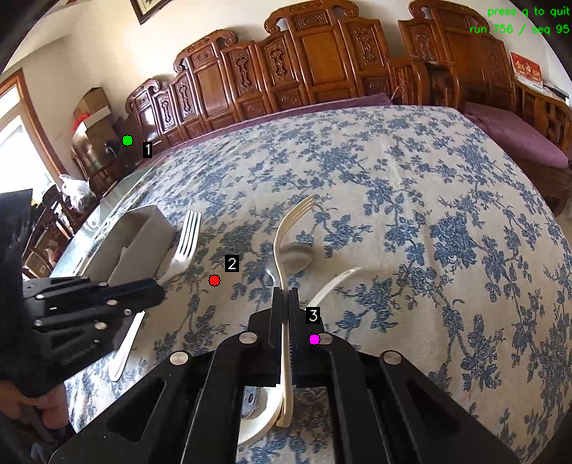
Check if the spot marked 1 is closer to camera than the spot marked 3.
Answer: Nope
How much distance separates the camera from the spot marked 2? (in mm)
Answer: 217 millimetres
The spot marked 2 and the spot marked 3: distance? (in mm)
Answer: 162 millimetres
